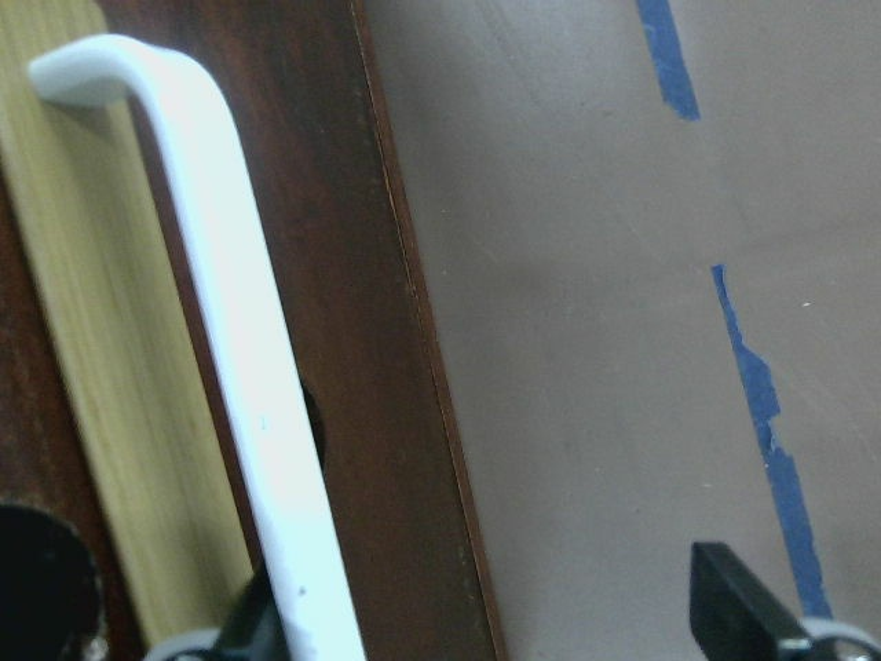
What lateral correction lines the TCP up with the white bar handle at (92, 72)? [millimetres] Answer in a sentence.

To be in line with the white bar handle at (92, 72), the fingertips should slide 78 mm left.

